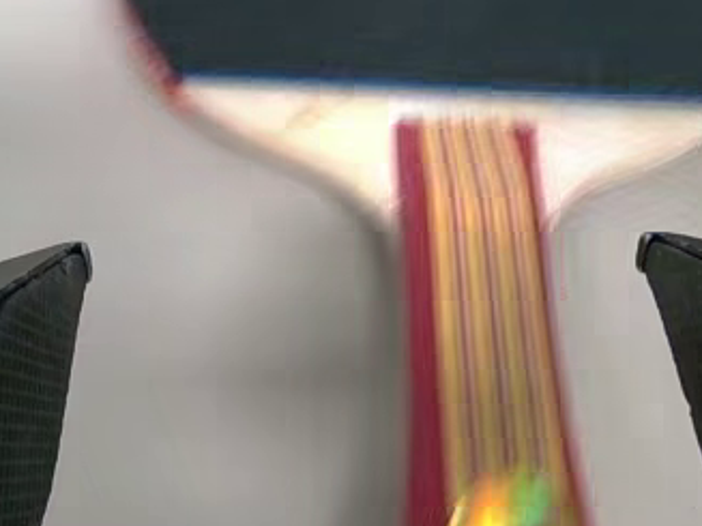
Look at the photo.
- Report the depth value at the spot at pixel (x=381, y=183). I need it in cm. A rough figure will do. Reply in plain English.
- Along the camera's viewing axis, the spot at pixel (x=381, y=183) is 19 cm out.
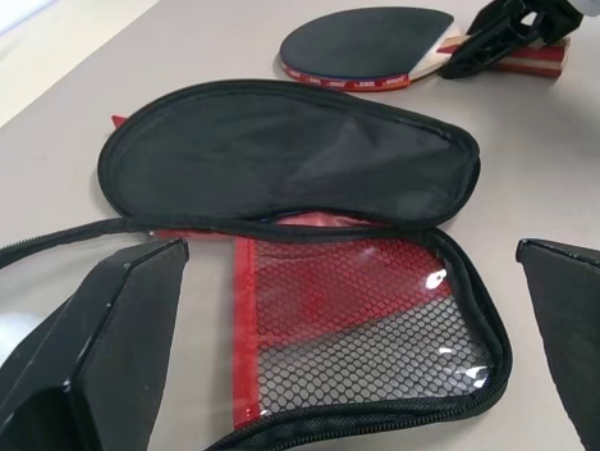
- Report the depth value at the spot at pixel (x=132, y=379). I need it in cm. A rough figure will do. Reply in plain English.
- Along the camera's viewing axis, the spot at pixel (x=132, y=379) is 7 cm out.
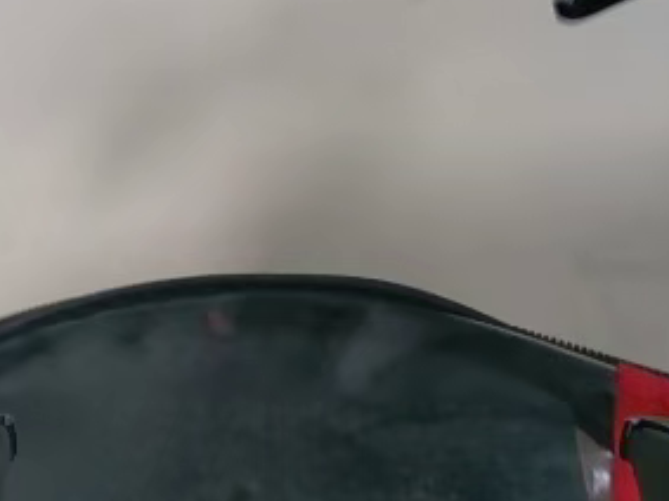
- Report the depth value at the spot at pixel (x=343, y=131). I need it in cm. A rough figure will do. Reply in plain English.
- Along the camera's viewing axis, the spot at pixel (x=343, y=131) is 29 cm out.
